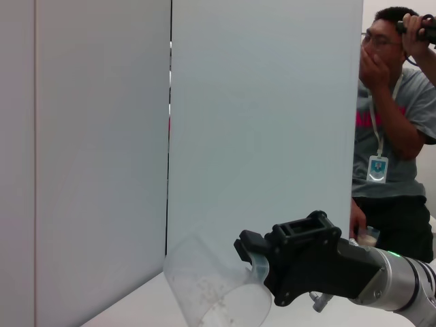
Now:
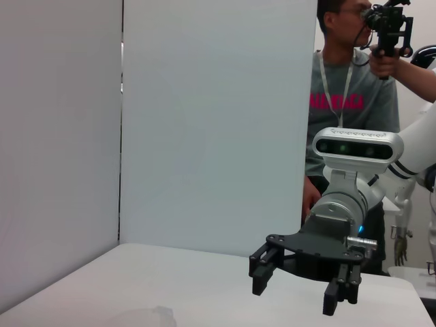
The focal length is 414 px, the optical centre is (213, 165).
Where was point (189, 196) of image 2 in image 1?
[234, 222]
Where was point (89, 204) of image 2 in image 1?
[139, 230]
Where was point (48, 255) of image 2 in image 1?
[102, 280]
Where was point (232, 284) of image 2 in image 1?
[280, 313]
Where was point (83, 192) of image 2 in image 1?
[134, 218]
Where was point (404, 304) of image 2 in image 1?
out of view
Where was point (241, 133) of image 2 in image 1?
[286, 159]
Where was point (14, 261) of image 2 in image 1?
[73, 287]
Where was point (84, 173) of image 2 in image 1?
[135, 200]
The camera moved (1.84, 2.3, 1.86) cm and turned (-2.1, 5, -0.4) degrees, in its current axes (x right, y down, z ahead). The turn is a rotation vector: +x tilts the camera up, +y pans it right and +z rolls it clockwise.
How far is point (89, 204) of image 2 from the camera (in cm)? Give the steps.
Same point in image 1: (139, 230)
Lens distortion: small
With the camera's turn undone = (139, 230) rotated by (2.1, -5, 0.4) degrees = (101, 215)
Disparity in x = 101 − 89 = 12 px
Pixels from centre = 101 − 213 = -112 px
Depth = (focal length × move right − pixels from centre × move ahead) ÷ disparity = (414 × 1.84 − (-112) × 1.86) ÷ 12 = (761.76 − (-208.32)) ÷ 12 = 970.08 ÷ 12 = 80.8 cm
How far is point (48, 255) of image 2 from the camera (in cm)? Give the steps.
Same point in image 1: (102, 280)
Lens distortion: small
With the camera's turn undone = (102, 280) rotated by (2.1, -5, 0.4) degrees = (63, 266)
Disparity in x = 63 − 48 = 15 px
Pixels from centre = 63 − 213 = -150 px
Depth = (focal length × move right − pixels from centre × move ahead) ÷ disparity = (414 × 1.84 − (-150) × 1.86) ÷ 15 = (761.76 − (-279)) ÷ 15 = 1040.76 ÷ 15 = 69.4 cm
